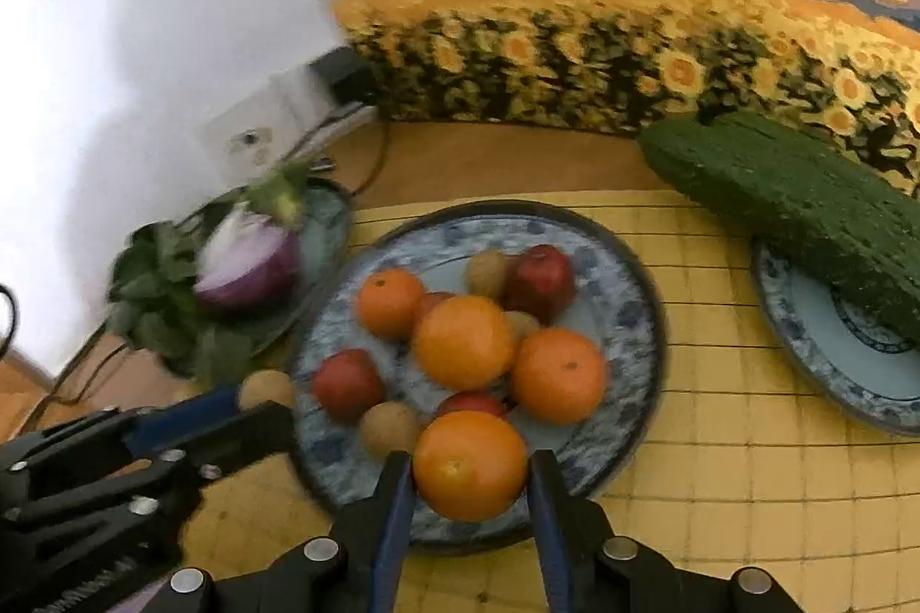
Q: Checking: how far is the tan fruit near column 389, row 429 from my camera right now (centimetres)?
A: 16.8 cm
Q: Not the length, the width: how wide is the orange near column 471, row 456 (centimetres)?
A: 2.9 cm
